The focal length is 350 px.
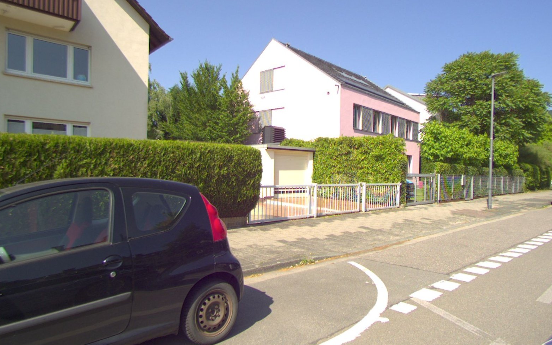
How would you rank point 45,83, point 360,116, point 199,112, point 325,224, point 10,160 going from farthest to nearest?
point 199,112 > point 360,116 > point 45,83 > point 325,224 > point 10,160

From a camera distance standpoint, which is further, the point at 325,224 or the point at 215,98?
the point at 215,98

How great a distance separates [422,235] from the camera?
8.99 meters

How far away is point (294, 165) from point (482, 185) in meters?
11.9

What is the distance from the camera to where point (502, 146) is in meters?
24.7

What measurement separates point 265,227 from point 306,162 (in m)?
9.47

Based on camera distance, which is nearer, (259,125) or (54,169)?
(54,169)

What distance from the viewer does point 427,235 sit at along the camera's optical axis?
8.94 metres

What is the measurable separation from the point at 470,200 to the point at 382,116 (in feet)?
30.5

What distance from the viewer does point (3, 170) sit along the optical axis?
5384mm

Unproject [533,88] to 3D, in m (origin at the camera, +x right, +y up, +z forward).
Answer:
(19.58, 6.14, 26.84)

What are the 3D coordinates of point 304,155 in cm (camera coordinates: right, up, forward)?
(144, 86, 1788)

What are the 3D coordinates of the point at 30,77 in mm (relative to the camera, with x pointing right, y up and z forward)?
(-8342, 3102, 11783)

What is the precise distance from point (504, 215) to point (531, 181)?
1902 cm

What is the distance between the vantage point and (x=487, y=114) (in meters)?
27.1

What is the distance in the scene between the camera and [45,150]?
5.78 metres

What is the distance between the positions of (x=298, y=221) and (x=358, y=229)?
170 cm

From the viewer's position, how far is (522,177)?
1074 inches

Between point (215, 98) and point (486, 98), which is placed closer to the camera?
point (215, 98)

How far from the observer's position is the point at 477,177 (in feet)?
67.1

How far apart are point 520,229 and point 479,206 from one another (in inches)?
268

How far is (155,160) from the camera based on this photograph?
22.8 feet

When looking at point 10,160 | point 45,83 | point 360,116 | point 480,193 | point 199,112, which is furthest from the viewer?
point 199,112
